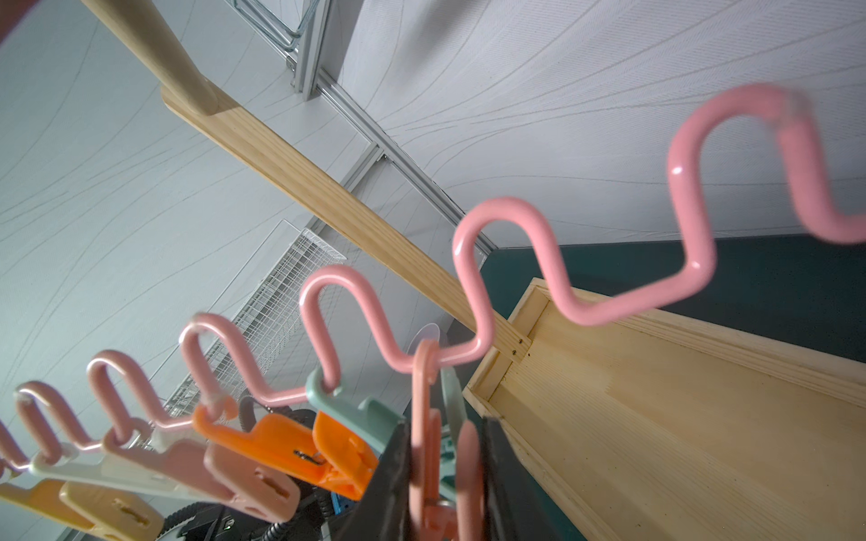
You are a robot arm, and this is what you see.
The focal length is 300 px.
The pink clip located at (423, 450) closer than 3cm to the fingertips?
yes
